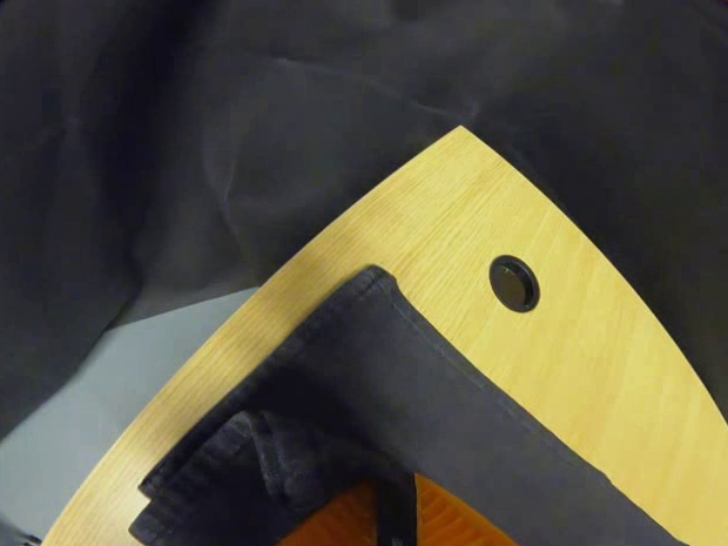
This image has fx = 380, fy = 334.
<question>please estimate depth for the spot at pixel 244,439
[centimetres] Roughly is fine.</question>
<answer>16</answer>
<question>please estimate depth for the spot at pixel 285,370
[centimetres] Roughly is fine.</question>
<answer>20</answer>
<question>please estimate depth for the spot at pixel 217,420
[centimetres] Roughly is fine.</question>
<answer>17</answer>
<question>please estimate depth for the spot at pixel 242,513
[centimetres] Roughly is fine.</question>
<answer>14</answer>
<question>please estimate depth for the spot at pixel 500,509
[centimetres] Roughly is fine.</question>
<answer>20</answer>
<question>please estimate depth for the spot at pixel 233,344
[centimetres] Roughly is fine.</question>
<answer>20</answer>
